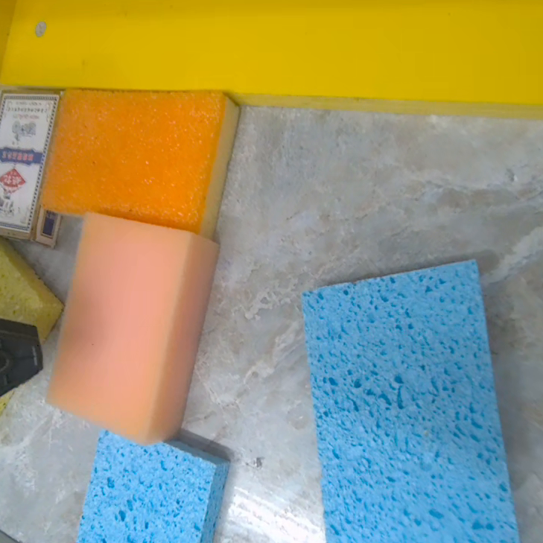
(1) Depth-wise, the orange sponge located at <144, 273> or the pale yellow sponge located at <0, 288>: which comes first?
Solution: orange sponge
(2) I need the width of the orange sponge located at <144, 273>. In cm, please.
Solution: 7.5
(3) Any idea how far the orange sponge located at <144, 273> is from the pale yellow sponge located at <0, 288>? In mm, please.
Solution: 122
